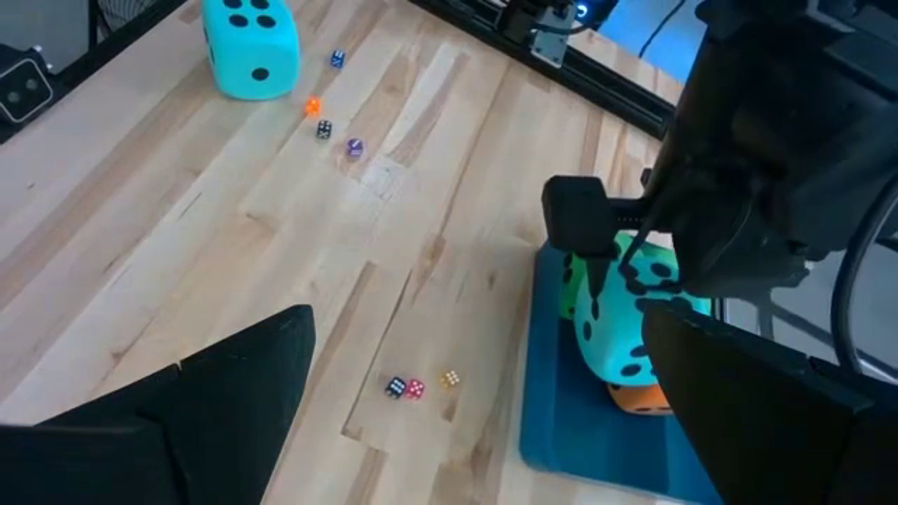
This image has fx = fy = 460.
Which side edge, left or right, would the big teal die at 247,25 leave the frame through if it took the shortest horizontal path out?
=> left
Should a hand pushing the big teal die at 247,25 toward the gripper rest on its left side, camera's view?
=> yes
